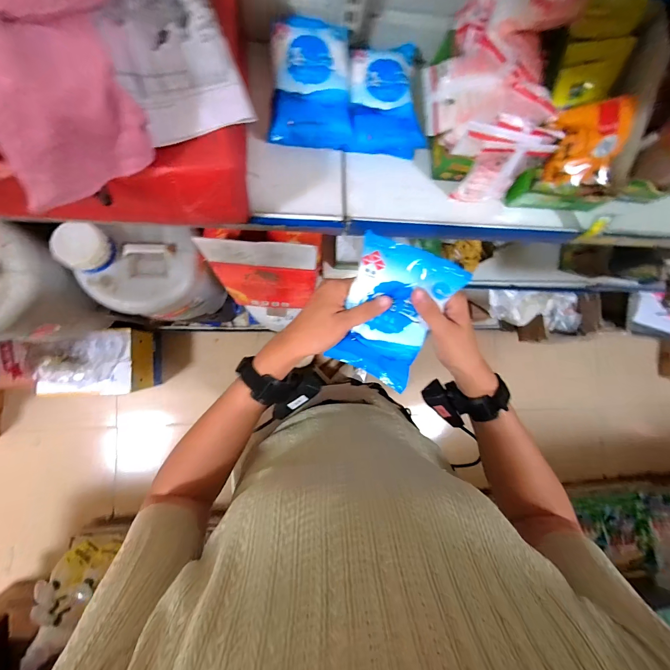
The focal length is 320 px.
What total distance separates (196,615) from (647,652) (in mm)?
284

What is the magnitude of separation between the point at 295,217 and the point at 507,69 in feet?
1.117

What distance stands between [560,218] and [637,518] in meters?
1.923

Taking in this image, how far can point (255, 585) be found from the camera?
202 millimetres

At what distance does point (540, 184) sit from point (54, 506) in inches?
78.32

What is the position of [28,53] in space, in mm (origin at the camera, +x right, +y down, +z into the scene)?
(-231, -211, 238)

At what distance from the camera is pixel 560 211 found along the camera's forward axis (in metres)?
0.538

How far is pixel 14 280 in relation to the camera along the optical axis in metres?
0.658

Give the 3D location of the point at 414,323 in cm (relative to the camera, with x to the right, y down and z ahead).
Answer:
(9.1, -1.3, 36.0)

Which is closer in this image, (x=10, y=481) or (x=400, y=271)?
(x=400, y=271)

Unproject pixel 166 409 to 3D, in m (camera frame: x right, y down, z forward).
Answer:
(-0.764, 0.339, 1.432)

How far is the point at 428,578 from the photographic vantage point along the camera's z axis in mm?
215

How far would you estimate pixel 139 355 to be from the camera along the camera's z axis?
120.1 centimetres

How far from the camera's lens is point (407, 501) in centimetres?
26.8

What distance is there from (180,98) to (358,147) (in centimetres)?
26.2

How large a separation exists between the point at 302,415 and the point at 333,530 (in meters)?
0.201

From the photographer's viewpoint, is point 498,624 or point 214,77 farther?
point 214,77

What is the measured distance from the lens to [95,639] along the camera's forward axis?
0.206 metres

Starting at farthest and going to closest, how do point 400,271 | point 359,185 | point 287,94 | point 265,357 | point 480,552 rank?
1. point 359,185
2. point 287,94
3. point 265,357
4. point 400,271
5. point 480,552

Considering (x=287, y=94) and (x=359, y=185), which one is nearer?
(x=287, y=94)

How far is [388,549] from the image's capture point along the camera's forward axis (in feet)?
0.759

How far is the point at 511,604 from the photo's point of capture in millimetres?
205

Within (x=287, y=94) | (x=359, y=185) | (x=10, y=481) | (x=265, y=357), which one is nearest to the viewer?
(x=265, y=357)
